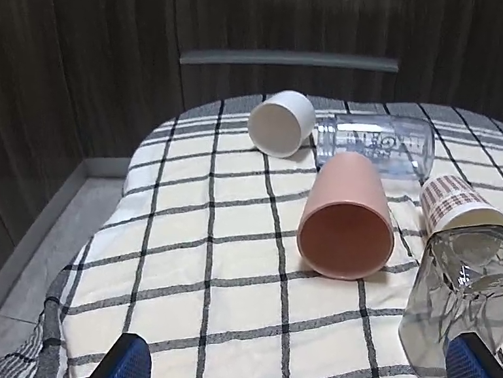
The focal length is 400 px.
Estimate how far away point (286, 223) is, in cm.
38.0
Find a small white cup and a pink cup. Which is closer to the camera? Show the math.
Small white cup: at (282, 121), depth ≈ 44.4 cm
Pink cup: at (344, 236), depth ≈ 32.4 cm
Compare the depths: 32.4 < 44.4
Closer to the camera: pink cup
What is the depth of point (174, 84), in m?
1.06
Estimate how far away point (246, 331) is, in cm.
28.2
